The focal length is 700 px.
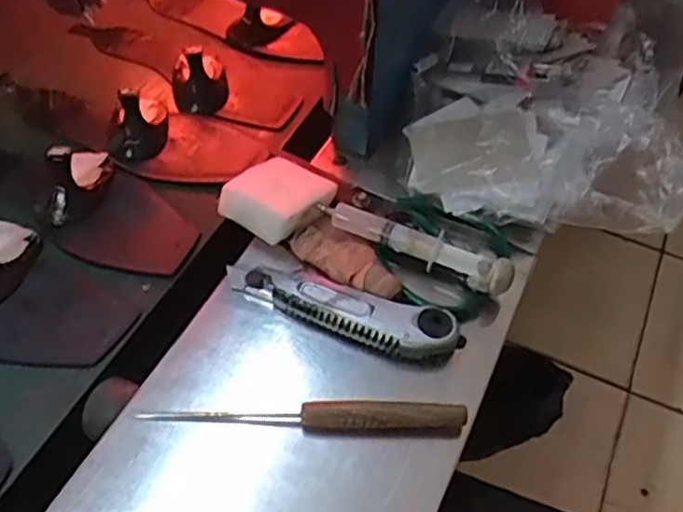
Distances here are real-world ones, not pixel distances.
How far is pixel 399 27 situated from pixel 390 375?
0.970ft

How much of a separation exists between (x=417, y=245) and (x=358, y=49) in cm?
14.8

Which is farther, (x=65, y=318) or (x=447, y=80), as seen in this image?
(x=447, y=80)

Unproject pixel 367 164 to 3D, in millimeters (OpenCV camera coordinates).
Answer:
(22, -78, 598)

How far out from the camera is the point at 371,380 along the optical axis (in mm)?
468

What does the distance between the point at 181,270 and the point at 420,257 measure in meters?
0.17

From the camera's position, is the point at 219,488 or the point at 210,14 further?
the point at 210,14

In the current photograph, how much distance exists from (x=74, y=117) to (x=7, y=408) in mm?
294

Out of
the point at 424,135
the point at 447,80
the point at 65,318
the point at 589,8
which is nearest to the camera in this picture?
the point at 65,318

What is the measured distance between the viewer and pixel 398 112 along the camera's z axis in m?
0.60

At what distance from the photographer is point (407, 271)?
0.52 m

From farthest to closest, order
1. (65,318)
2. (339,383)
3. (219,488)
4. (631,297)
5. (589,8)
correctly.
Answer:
(631,297) → (589,8) → (65,318) → (339,383) → (219,488)

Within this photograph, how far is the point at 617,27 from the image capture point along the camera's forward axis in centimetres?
72.1

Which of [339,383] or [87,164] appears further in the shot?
[87,164]

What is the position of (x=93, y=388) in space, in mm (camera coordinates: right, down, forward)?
(-163, 87, 474)

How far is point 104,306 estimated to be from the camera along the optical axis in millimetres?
512

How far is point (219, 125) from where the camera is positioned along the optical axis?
64.8 cm

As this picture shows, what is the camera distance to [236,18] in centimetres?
73.4

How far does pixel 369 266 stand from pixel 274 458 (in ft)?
0.47

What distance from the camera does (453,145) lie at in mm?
549

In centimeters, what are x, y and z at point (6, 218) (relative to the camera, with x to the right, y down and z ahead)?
(-26.2, -2.9, 56.1)

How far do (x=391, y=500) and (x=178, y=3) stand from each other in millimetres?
592

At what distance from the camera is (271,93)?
0.67m
